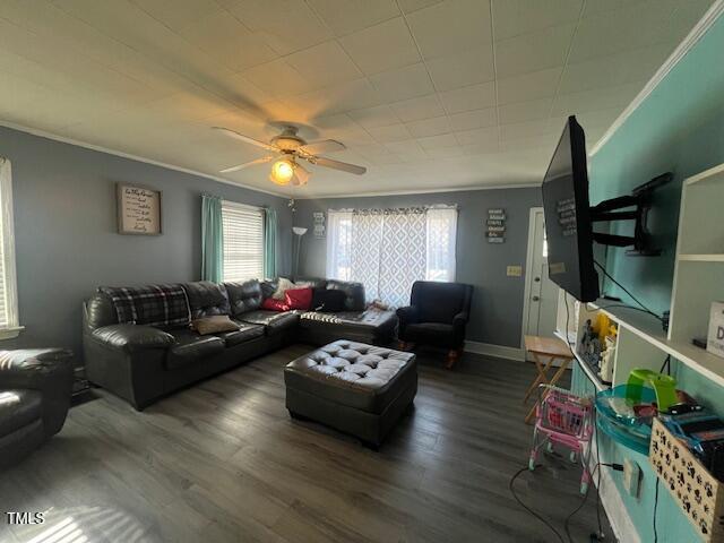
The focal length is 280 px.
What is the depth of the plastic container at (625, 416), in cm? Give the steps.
Edge pixels: (625, 384), (625, 446)
True size ~ 25.2 cm
Size in pixels = 446 - 384 = 62 px
Distance from the camera = focal length * true size / size in pixels = 280 * 25.2 / 62 = 113.8 cm
